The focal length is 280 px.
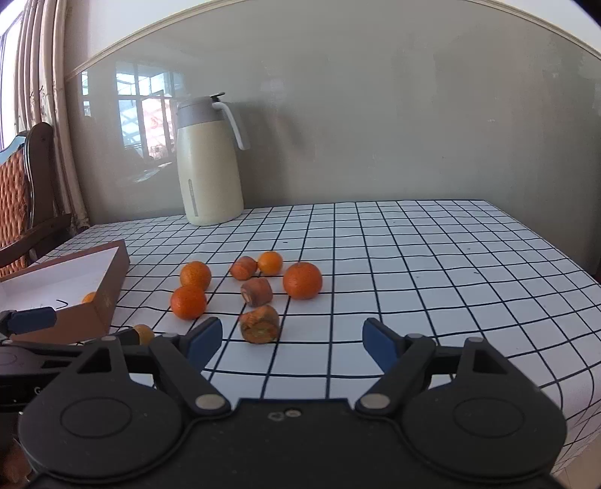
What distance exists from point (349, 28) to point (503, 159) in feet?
1.64

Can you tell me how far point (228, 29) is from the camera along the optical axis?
0.51m

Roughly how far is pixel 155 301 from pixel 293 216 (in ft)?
1.10

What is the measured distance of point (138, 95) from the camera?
604 millimetres

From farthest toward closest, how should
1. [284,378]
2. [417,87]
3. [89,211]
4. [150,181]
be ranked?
[89,211], [150,181], [417,87], [284,378]

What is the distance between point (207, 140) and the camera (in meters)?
0.52

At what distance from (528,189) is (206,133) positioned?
32.34 inches

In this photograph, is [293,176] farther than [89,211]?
No

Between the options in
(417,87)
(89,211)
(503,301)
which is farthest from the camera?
(89,211)

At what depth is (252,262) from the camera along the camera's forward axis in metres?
0.35

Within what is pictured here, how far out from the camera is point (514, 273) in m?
0.28

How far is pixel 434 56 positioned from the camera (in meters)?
0.47

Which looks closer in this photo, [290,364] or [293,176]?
[290,364]

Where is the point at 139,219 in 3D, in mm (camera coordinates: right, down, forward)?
(-477, -113, 763)

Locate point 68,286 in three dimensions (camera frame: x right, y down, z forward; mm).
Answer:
(-397, 53, 371)

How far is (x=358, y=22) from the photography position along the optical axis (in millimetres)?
468

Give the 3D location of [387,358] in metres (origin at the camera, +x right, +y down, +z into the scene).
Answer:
(0.037, 0.040, 0.101)

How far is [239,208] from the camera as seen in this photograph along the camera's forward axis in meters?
0.61

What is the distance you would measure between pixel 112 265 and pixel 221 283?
0.17 metres

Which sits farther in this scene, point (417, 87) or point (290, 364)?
point (417, 87)

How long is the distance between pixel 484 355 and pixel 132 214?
2.968 ft

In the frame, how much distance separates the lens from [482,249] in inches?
13.88

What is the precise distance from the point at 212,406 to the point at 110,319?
0.31 meters
